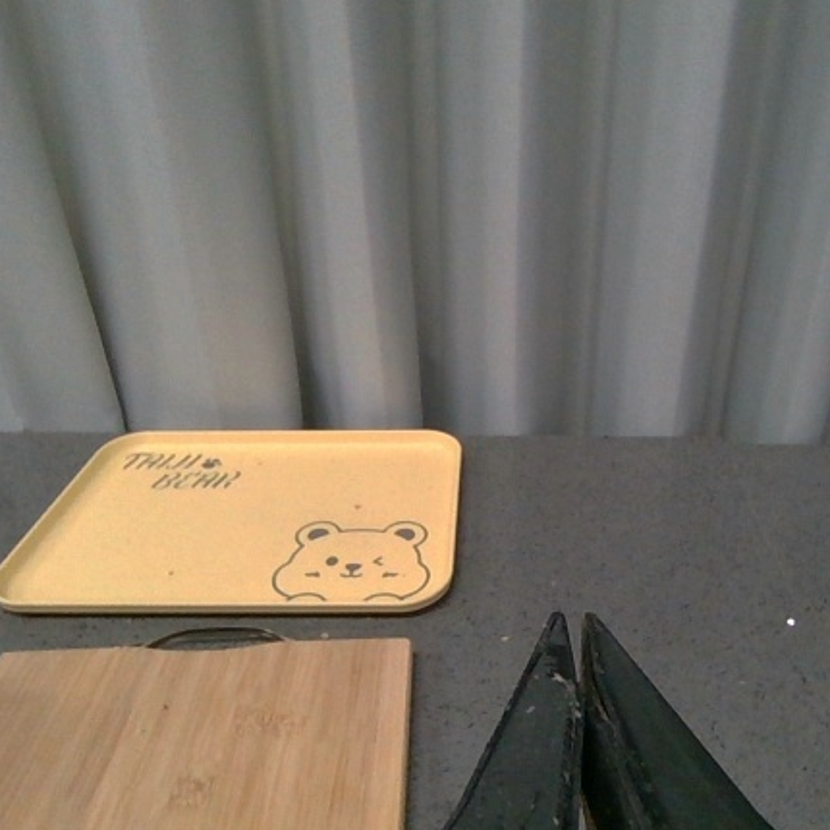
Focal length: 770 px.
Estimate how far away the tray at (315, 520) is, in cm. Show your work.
Actual span ≈ 31.2 cm
Edge pixels: (37, 522), (456, 522)
Span in pixels = 456 - 37 = 419 px
Depth = focal length × actual span / span in pixels = 770 × 31.2 / 419 = 57.3 cm
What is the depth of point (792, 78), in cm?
57.9
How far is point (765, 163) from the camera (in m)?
0.617
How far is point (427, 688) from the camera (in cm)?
43.9
